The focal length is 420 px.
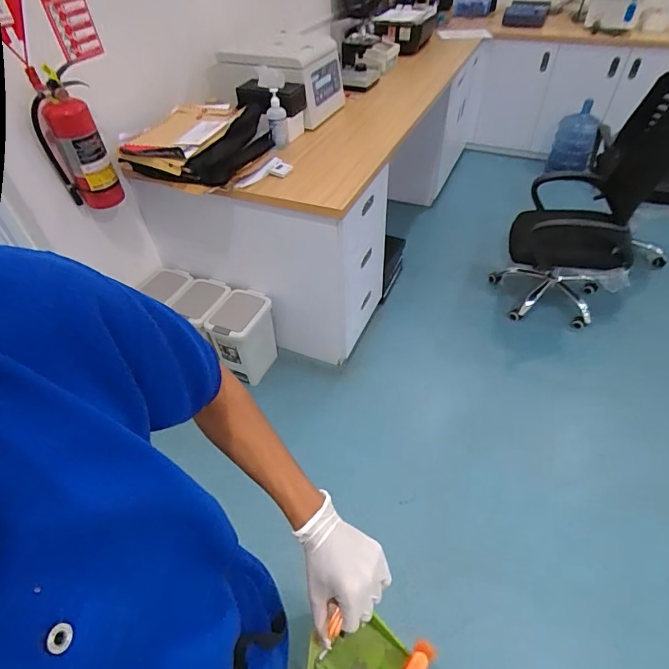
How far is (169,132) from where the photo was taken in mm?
1486

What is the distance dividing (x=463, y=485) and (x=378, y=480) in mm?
303

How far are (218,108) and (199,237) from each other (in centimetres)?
47.2

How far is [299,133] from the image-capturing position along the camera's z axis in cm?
161.3

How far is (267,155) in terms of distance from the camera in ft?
4.745

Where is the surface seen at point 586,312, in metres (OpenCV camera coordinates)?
(1.127, -0.098, 1.900)

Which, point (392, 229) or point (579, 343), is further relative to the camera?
point (392, 229)

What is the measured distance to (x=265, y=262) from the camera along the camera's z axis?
166.6 cm

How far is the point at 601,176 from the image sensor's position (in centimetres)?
202.4

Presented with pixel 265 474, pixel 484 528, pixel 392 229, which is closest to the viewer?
pixel 265 474

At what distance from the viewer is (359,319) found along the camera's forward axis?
1772 millimetres

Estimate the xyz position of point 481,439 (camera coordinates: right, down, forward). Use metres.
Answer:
(0.577, 0.412, 1.667)

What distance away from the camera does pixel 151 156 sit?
127.1 cm

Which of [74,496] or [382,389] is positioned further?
[382,389]

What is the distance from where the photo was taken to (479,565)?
128.0 cm

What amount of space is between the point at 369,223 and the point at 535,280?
93.3 cm

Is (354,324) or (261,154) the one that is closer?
(261,154)

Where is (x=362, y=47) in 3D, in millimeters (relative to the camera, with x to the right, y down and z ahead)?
(124, -1280, 1891)

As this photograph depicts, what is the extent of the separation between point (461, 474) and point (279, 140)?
4.506 ft

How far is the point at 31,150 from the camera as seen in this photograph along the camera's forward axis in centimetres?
122.7

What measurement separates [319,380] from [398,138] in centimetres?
101.3

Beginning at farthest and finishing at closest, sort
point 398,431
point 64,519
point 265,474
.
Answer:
point 398,431 > point 265,474 > point 64,519

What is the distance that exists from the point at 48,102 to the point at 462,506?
175.8 centimetres
